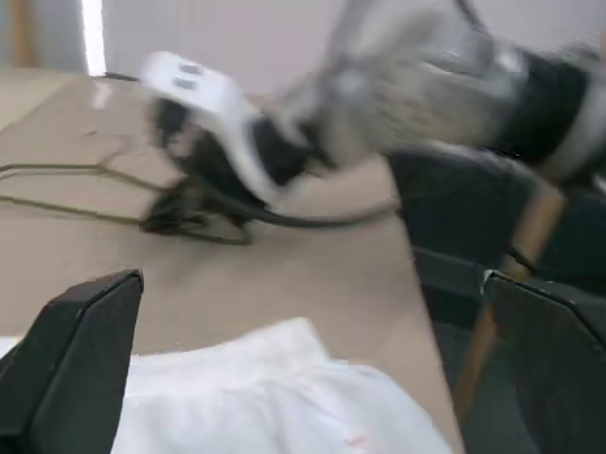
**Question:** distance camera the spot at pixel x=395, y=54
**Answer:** Looks like 295 mm.

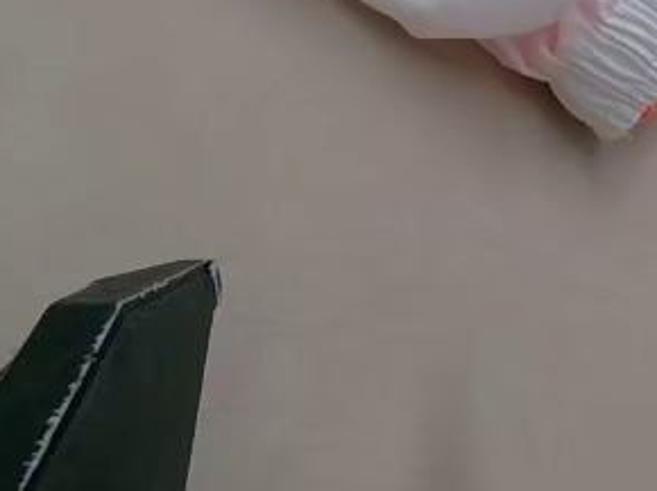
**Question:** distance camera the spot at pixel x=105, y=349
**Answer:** Looks like 71 mm.

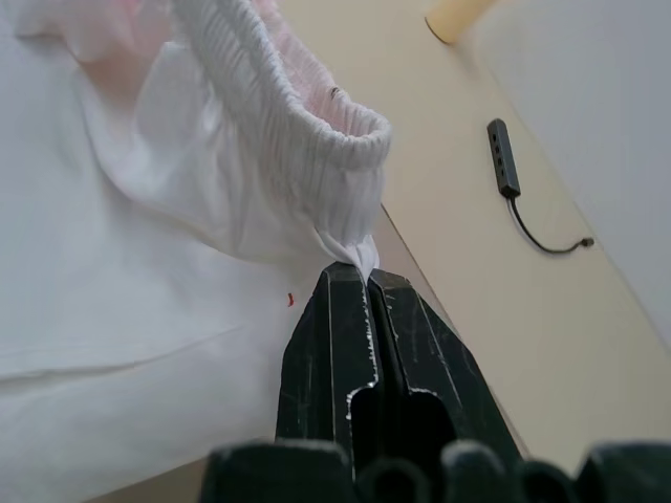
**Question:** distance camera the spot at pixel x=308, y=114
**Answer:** Looks like 80 mm.

